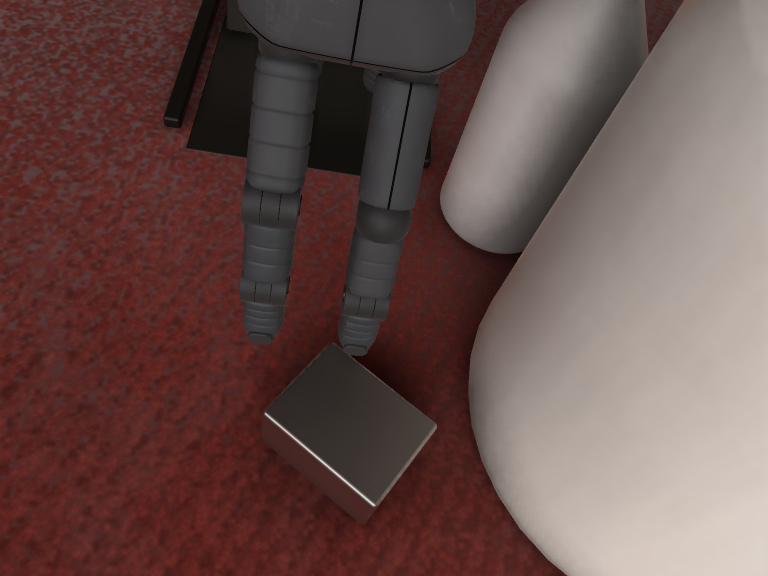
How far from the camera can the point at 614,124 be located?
0.201 metres

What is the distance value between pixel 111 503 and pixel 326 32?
208 mm

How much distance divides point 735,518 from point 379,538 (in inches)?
5.72

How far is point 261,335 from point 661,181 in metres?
0.147

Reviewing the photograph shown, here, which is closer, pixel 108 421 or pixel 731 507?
pixel 731 507

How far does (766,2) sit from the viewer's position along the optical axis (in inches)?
6.07

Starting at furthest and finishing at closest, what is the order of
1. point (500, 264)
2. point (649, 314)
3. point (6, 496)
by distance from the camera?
point (500, 264) > point (6, 496) > point (649, 314)

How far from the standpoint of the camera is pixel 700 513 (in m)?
0.186

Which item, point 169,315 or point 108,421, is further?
point 169,315

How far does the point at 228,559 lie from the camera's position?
25.8cm

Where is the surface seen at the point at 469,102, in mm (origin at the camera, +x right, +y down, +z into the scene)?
(58, -126, 429)

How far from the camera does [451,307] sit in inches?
13.41

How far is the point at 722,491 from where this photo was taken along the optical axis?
0.569 feet

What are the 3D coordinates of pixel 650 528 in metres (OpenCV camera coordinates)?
(0.088, 0.079, 0.208)

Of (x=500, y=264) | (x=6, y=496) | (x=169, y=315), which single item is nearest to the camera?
(x=6, y=496)

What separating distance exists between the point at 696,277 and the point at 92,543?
0.241 m

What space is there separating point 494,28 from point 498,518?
35.9 cm

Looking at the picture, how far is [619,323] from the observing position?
183mm

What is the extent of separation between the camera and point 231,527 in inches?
10.41

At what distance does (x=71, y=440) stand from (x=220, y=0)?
31.5 cm

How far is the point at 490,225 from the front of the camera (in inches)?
13.47

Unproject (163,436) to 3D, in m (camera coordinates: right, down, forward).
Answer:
(-0.097, 0.066, 0.279)

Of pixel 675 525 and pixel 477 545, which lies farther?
pixel 477 545
